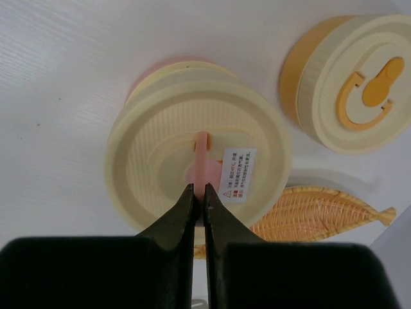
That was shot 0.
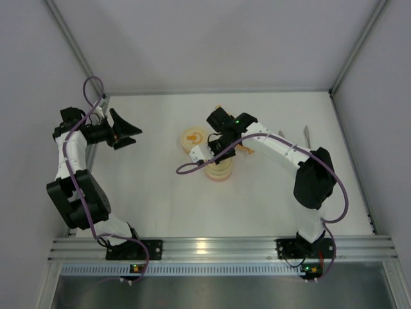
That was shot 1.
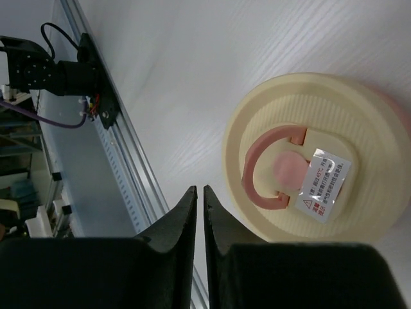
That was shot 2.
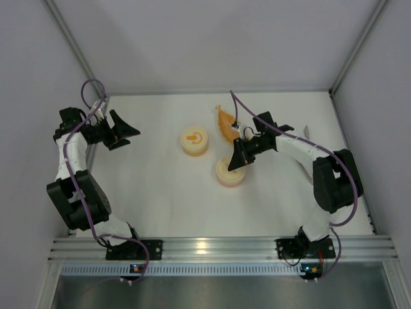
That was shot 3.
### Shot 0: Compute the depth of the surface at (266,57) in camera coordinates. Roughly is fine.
24 centimetres

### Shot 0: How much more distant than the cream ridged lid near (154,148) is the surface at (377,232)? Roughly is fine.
30 centimetres

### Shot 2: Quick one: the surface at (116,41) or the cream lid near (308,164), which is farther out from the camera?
The surface at (116,41)

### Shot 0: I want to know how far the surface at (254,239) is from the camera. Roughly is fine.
7 centimetres

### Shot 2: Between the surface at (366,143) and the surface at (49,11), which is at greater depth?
The surface at (49,11)

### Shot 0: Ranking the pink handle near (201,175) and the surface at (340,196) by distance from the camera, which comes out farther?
The surface at (340,196)

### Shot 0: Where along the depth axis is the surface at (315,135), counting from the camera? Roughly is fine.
22 centimetres

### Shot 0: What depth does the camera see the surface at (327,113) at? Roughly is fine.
21 centimetres

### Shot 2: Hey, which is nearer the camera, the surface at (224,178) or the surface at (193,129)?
The surface at (224,178)

